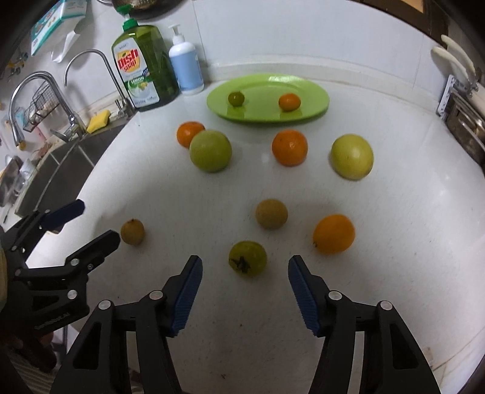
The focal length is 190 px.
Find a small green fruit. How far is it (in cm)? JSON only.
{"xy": [248, 258], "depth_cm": 13.1}
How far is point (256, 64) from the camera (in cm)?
35.0
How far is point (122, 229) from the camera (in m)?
0.161
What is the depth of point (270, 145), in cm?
23.1
